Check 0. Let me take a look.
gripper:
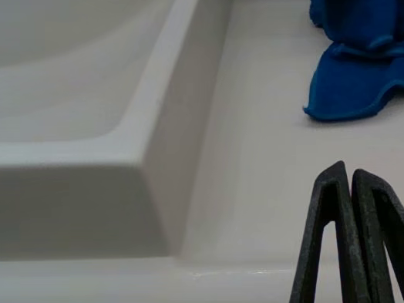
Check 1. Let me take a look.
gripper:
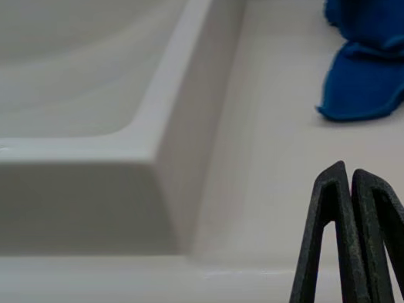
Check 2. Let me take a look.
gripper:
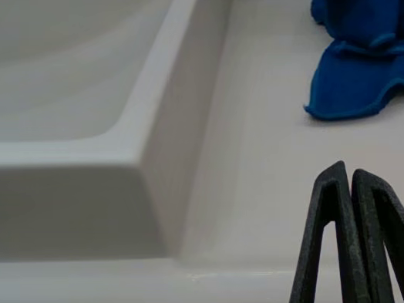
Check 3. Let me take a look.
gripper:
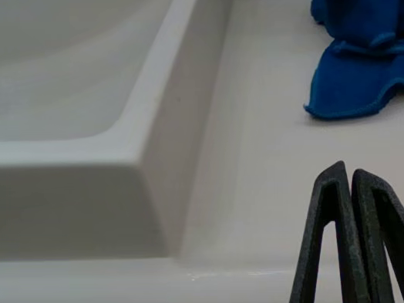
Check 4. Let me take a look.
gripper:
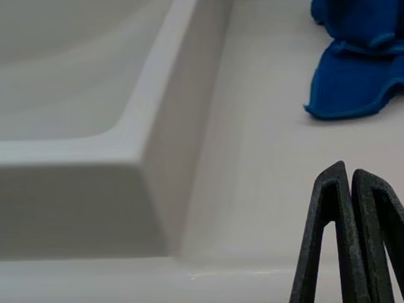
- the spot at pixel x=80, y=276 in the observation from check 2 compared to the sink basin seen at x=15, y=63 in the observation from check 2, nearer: The spot at pixel x=80, y=276 in the observation from check 2.
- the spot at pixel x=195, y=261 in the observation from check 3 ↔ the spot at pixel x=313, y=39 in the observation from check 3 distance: 21.3 cm.
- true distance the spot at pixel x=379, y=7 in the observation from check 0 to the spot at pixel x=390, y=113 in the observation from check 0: 7.6 cm.
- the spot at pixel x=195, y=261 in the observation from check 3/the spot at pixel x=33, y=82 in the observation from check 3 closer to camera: The spot at pixel x=195, y=261 in the observation from check 3.
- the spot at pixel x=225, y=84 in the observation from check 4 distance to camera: 33.9 cm.
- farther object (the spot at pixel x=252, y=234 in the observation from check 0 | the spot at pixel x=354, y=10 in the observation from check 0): The spot at pixel x=354, y=10 in the observation from check 0.
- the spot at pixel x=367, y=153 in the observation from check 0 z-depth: 26.3 cm.
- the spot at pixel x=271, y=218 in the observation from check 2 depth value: 23.4 cm.
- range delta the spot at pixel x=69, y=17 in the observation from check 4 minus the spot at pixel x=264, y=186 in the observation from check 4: 23.9 cm.
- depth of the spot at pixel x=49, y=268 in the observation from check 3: 23.2 cm.
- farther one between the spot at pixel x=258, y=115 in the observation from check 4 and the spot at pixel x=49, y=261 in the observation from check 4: The spot at pixel x=258, y=115 in the observation from check 4.
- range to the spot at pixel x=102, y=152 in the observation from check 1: 20.8 cm.
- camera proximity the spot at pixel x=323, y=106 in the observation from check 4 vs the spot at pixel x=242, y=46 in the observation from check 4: The spot at pixel x=323, y=106 in the observation from check 4.
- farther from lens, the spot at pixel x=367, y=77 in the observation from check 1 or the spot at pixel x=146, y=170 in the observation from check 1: The spot at pixel x=367, y=77 in the observation from check 1.
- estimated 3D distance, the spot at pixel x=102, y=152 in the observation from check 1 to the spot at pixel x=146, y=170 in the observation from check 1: 1.9 cm.
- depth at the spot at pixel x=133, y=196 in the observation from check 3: 20.9 cm.
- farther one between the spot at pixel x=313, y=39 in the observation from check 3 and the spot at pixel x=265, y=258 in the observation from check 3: The spot at pixel x=313, y=39 in the observation from check 3.
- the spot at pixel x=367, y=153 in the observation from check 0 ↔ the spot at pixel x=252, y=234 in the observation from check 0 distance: 8.3 cm.
